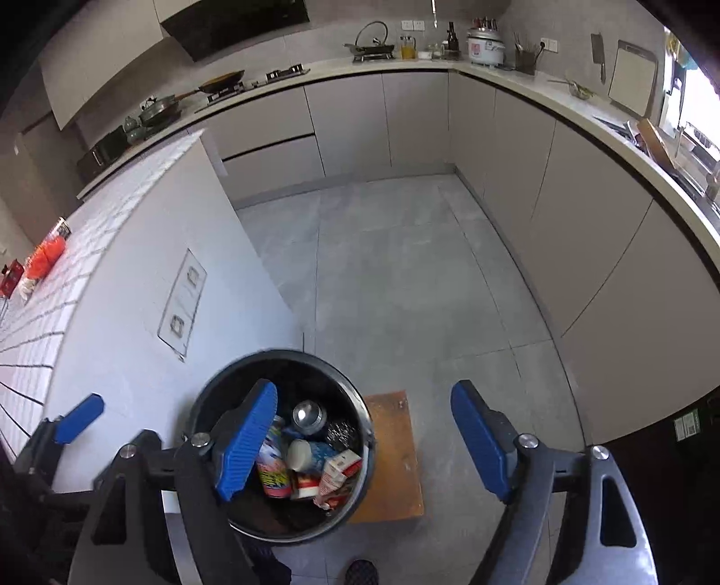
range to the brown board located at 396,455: 44.7 centimetres.
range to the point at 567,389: 81.7 centimetres.
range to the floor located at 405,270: 123.1 centimetres.
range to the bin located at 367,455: 24.4 centimetres.
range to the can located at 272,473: 34.4 centimetres.
